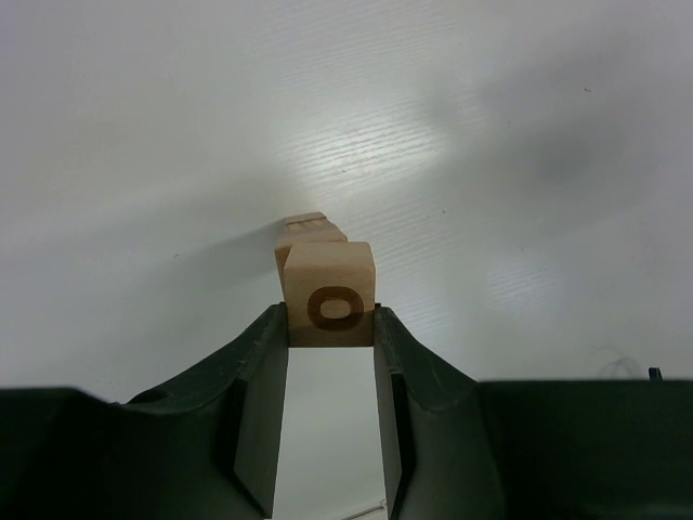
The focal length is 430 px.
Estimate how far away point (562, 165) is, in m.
0.36
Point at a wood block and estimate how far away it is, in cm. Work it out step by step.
Location: (328, 275)
Edges: (329, 243), (329, 346)
Span in pixels = 346 - 243 = 103 px
Actual span ≈ 3.6 cm
Distance = focal length × actual span / span in pixels = 430 × 3.6 / 103 = 15.0 cm
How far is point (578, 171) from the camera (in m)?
0.37
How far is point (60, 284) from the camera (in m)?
0.32
